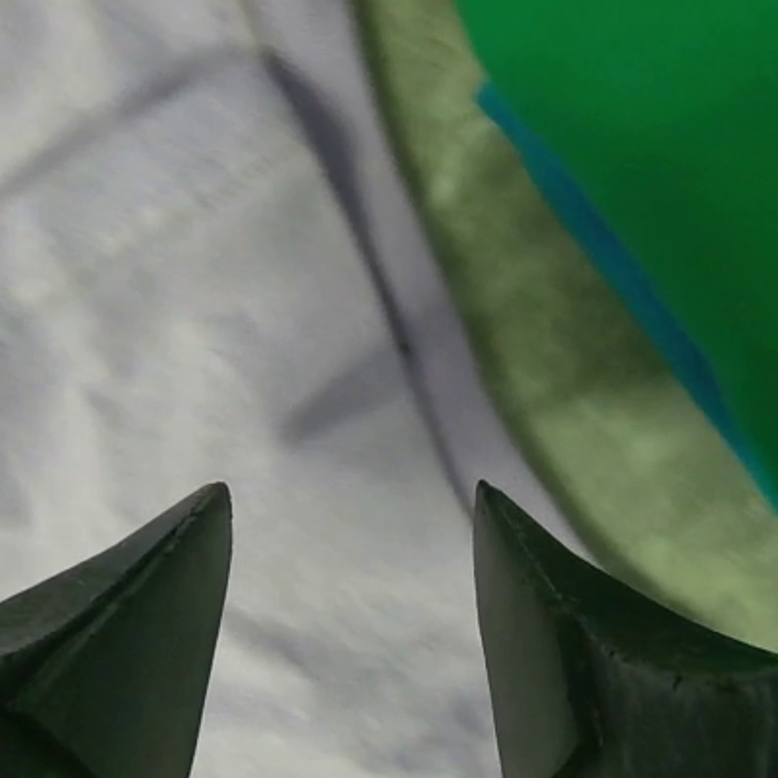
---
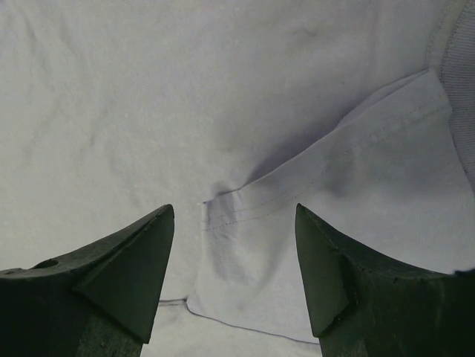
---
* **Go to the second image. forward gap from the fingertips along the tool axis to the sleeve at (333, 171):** 3.0 cm
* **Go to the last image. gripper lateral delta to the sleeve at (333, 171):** right: 5.7 cm
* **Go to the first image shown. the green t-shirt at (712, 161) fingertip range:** 8.9 cm
